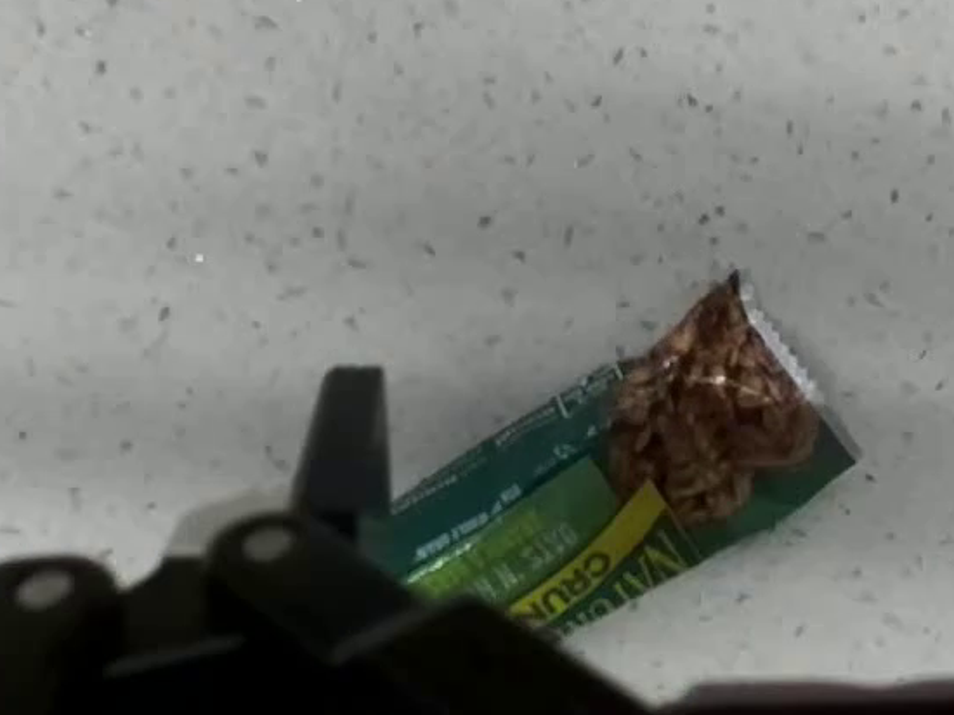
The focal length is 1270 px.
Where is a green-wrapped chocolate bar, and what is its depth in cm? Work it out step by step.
Location: (680, 446)
Endpoints: (545, 401), (664, 579)
Apparent size = sqrt((664 - 545)^2 + (579 - 401)^2) = 214 px
True size: about 4.0 cm
Depth = focal length * true size / apparent size = 1270 * 4.0 / 214 = 23.7 cm
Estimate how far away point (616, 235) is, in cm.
24.4
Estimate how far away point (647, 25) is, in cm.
23.2
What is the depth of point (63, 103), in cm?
22.2
